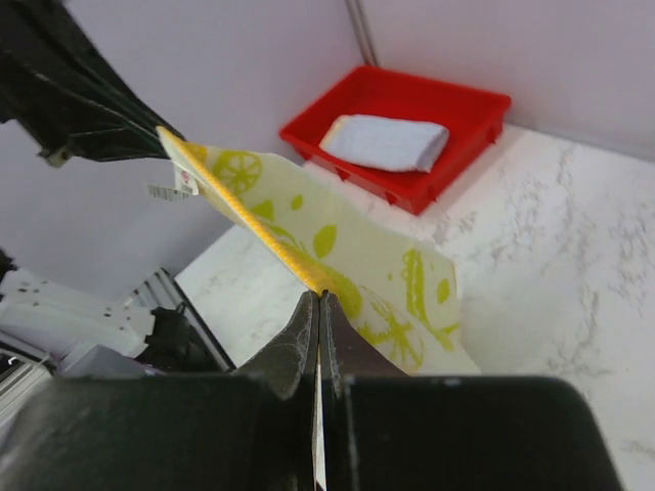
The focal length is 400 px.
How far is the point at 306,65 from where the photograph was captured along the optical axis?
3.058ft

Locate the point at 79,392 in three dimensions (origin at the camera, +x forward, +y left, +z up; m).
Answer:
(0.034, 0.021, -0.012)

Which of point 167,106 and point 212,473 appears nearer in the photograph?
point 212,473

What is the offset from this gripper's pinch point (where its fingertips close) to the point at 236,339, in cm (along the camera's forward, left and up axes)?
(57.7, 15.9, -14.7)

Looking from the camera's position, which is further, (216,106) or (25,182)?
(216,106)

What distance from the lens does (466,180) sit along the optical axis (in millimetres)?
752

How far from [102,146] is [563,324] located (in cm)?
57.0

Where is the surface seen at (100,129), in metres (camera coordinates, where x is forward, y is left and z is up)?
(0.281, 0.159, 0.083)

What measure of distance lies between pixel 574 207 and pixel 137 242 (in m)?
0.85

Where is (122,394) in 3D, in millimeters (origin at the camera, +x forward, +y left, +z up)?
(34, 17, -13)

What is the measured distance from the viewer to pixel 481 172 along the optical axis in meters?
0.75

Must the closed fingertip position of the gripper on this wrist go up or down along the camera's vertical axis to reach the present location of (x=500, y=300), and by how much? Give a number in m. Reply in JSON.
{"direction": "down", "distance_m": 0.058}

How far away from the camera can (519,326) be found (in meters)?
0.55

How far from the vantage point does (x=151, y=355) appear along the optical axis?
0.60m

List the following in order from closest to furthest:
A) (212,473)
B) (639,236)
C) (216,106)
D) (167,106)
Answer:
1. (212,473)
2. (639,236)
3. (167,106)
4. (216,106)

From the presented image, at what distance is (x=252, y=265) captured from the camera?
0.83 meters

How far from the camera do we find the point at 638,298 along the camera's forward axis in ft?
1.71

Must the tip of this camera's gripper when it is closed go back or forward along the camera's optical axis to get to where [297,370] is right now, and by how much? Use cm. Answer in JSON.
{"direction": "back", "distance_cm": 7.0}

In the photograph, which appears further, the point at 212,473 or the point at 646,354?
the point at 646,354

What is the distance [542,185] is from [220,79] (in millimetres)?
656

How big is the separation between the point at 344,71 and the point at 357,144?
0.25 metres

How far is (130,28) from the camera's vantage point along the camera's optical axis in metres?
0.69

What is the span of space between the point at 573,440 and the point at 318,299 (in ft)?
0.36

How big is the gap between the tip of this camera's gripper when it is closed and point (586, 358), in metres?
0.50

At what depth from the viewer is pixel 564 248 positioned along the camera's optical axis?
1.967 feet

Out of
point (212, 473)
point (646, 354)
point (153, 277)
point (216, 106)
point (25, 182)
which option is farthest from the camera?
point (153, 277)

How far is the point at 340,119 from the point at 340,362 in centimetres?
92.8
